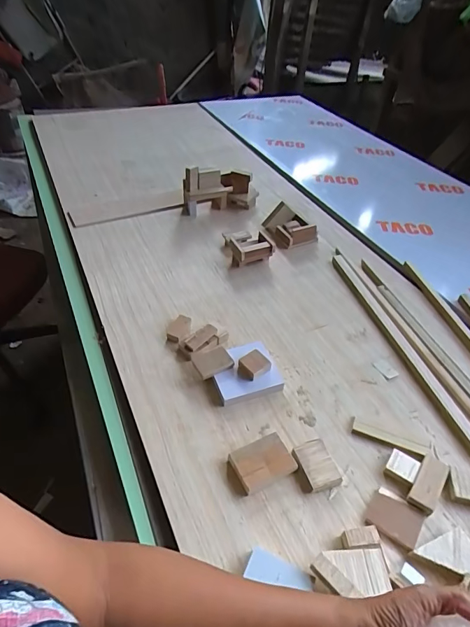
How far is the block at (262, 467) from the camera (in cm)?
57.9
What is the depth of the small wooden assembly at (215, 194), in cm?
111.5
